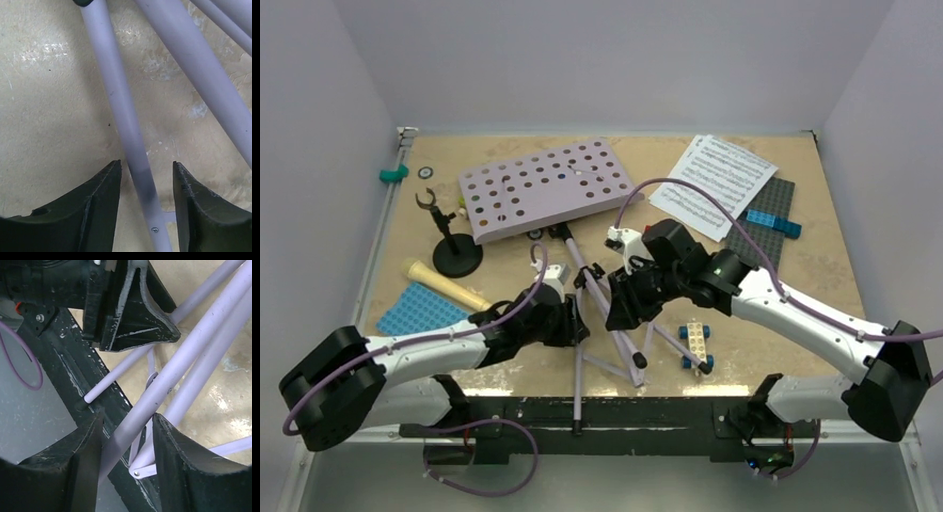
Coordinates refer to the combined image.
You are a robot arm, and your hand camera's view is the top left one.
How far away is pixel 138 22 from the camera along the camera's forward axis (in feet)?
0.513

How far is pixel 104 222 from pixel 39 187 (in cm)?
7.0

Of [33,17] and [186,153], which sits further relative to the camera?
[186,153]

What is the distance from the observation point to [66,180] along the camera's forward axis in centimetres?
15.6

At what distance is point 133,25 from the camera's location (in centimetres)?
15.6

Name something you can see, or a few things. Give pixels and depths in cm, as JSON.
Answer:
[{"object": "lilac tripod", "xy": [116, 94], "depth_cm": 12.6}]

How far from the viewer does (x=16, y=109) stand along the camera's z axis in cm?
13.9

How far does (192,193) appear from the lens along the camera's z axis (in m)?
0.086

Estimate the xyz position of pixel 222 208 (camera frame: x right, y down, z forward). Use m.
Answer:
(0.031, 0.027, 0.069)

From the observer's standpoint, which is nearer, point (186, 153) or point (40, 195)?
point (40, 195)

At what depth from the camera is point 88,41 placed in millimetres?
147

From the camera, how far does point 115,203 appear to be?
0.402 ft

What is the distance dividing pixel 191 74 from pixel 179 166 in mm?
51

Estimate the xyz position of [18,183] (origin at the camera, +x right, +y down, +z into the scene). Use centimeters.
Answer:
(-6.4, 3.5, 14.5)

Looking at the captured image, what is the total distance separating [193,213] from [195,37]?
81 mm

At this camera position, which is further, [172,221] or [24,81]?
[172,221]

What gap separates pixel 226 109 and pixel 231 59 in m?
0.103

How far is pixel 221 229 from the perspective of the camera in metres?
0.041
